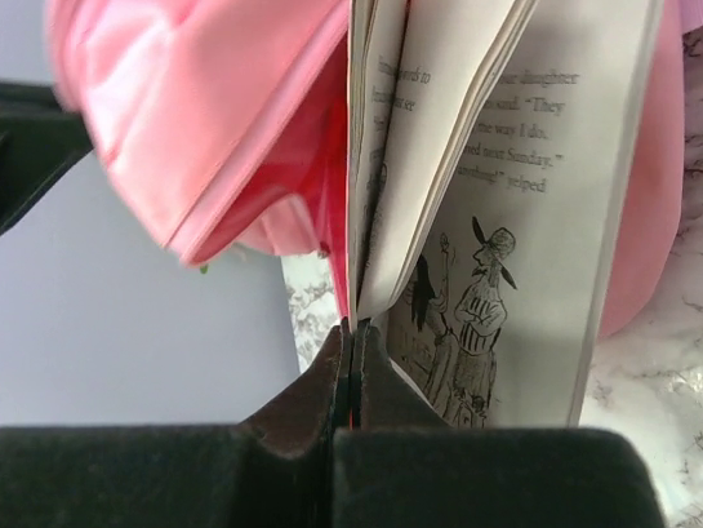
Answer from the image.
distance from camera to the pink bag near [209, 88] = 6 inches
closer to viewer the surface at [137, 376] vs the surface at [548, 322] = the surface at [548, 322]
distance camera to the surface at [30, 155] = 8 inches
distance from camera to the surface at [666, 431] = 10 inches
